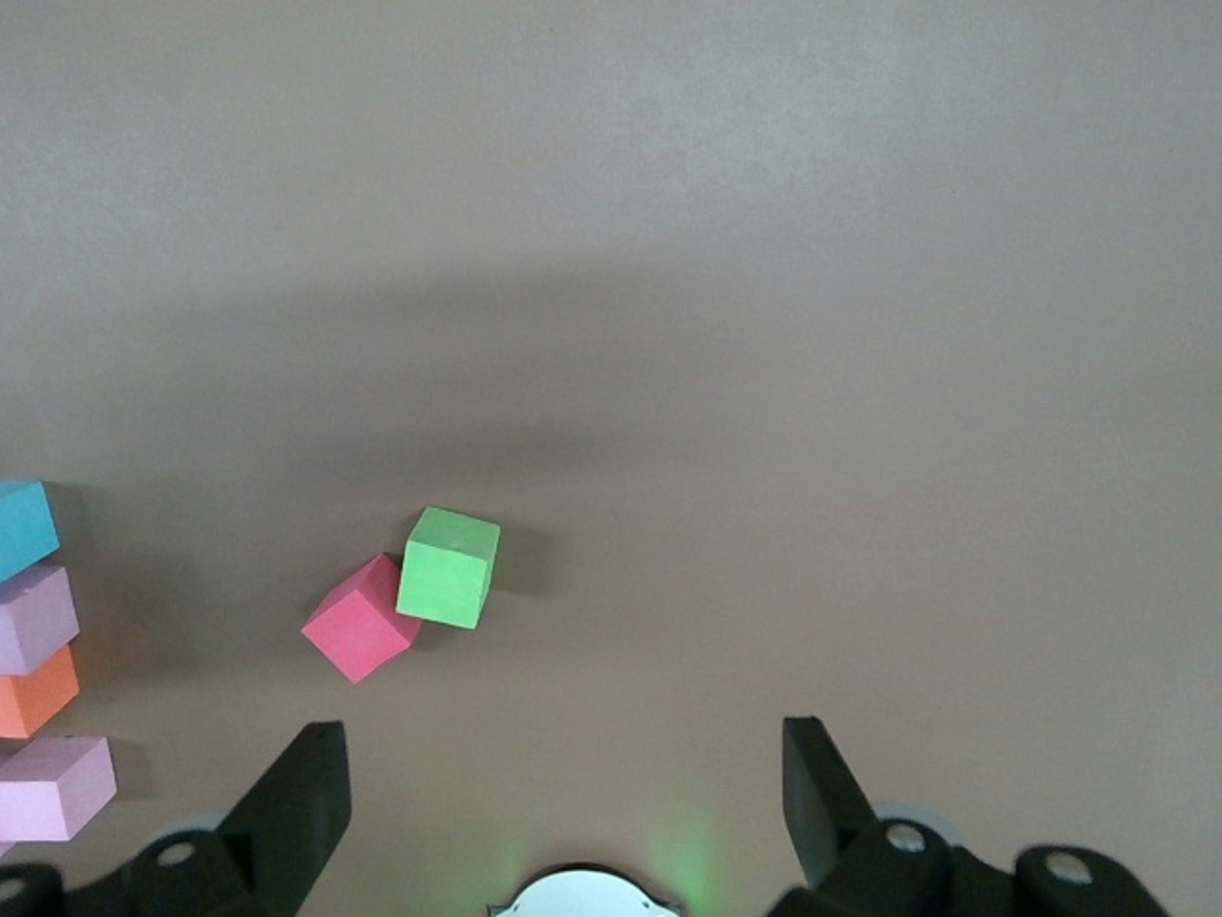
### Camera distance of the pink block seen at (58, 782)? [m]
0.601

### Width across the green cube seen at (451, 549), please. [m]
0.061

